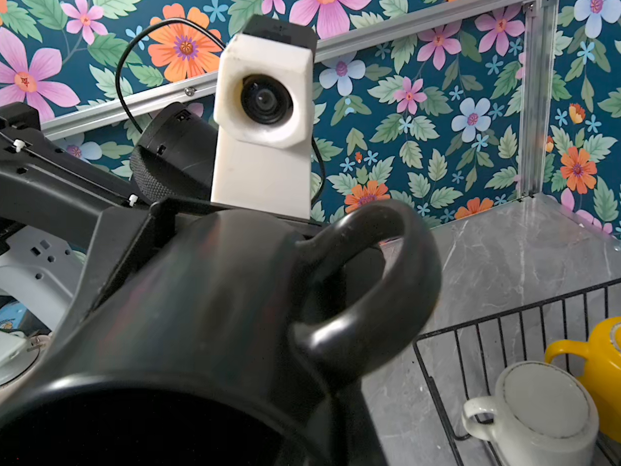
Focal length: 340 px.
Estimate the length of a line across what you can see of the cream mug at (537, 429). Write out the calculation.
Physical size ≈ 10.8 cm
Edge pixels: (504, 464), (581, 384)
Size in pixels = √((581 − 504)² + (464 − 384)²) = 111 px
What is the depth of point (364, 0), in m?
0.587
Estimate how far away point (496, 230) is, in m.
0.685
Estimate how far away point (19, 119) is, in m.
0.279
